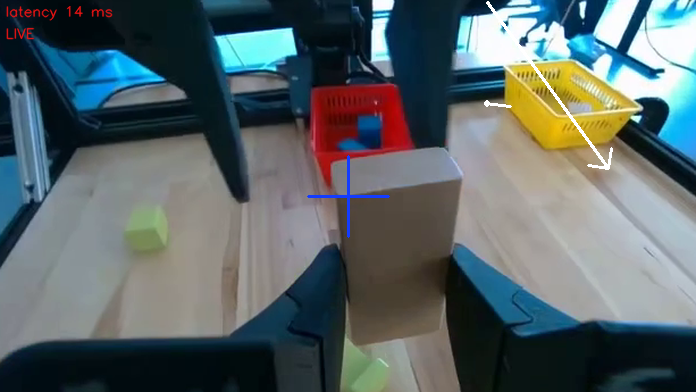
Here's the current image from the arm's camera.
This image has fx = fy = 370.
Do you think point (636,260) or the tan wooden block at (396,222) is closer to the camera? The tan wooden block at (396,222).
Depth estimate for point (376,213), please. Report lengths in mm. 86 mm.
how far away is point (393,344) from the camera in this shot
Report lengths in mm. 288 mm.
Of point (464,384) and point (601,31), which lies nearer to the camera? Point (464,384).
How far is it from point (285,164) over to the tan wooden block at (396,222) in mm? 393 mm.
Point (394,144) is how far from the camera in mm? 470 mm.
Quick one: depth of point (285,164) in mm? 467 mm.
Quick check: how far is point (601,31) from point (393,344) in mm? 3723 mm.
